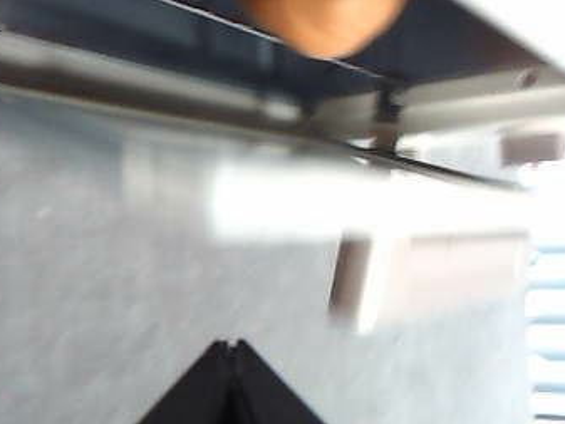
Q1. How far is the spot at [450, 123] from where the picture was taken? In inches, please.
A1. 14.5 inches

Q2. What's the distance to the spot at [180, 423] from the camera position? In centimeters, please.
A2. 9.8 centimeters

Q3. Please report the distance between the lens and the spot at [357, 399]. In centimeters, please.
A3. 54.7 centimeters

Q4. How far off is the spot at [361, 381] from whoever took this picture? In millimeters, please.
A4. 551 millimeters

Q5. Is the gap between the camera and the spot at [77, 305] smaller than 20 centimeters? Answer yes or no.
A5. No

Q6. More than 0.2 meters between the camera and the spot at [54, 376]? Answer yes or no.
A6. Yes

